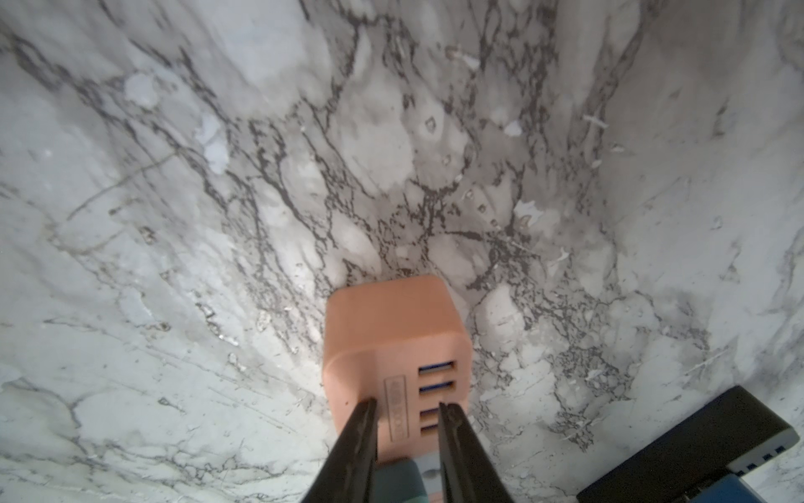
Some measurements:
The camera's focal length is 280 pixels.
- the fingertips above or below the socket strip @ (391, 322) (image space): below
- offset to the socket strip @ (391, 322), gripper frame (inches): left by 0.2, then up by 1.1, then forward by 0.4
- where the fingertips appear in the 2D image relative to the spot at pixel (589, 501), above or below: above
